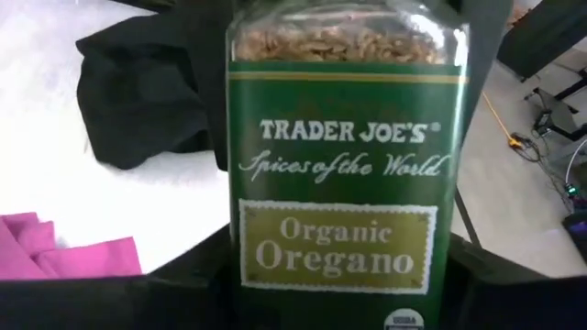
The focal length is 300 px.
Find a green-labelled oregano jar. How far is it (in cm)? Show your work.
Position in the image: (335, 183)
Edges: (229, 165), (457, 165)
Size in pixels = 457 − 229 = 228 px
True size ≈ 4.5 cm
Distance = focal length × true size ÷ size in pixels = 300 × 4.5 ÷ 228 = 5.9 cm
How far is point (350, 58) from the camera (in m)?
0.055
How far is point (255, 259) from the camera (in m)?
0.062
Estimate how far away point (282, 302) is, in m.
0.062
